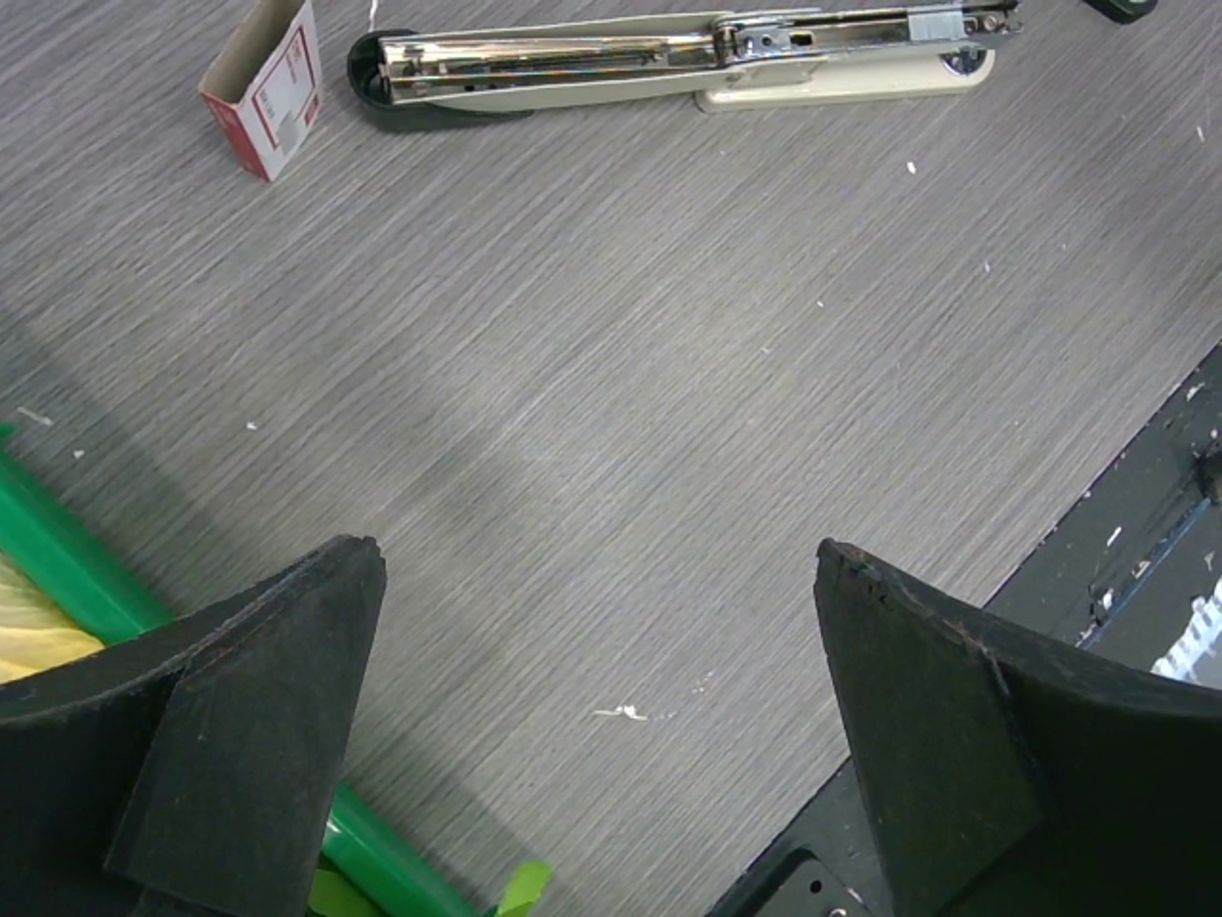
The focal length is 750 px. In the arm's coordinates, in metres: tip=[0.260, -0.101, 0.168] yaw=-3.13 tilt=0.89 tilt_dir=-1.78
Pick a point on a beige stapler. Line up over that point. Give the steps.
Beige stapler: pixel (669, 58)
Spot straight below the gripper: (496, 501)
Error right in the image ≈ 0.063 m
Error up in the image ≈ 0.172 m
Image right, in the arm's axes = (cos(yaw), sin(yaw)) = (cos(-3.13), sin(-3.13)) = (-1.000, -0.012)
Image up, in the arm's axes = (-sin(yaw), cos(yaw)) = (0.012, -1.000)
Move = error right × image right + error up × image up = 0.063 × (-1.000, -0.012) + 0.172 × (0.012, -1.000) = (-0.061, -0.173) m
New position = tip + move = (0.260, -0.101) + (-0.061, -0.173) = (0.199, -0.274) m
Length of the move = √((-0.061)² + (-0.173)²) = 0.183 m
Lined up before the move (within 0.02 m)? 0.183 ≥ 0.02, so no
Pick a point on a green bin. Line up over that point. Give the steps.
Green bin: pixel (67, 564)
Spot straight below the gripper: (496, 501)
Error right in the image ≈ -0.125 m
Error up in the image ≈ -0.011 m
Image right, in the arm's axes = (cos(yaw), sin(yaw)) = (cos(-3.13), sin(-3.13)) = (-1.000, -0.012)
Image up, in the arm's axes = (-sin(yaw), cos(yaw)) = (0.012, -1.000)
Move = error right × image right + error up × image up = -0.125 × (-1.000, -0.012) + (-0.011) × (0.012, -1.000) = (0.125, 0.012) m
New position = tip + move = (0.260, -0.101) + (0.125, 0.012) = (0.385, -0.089) m
Length of the move = √(0.125² + 0.012²) = 0.126 m
Lined up before the move (within 0.02 m)? 0.126 ≥ 0.02, so no
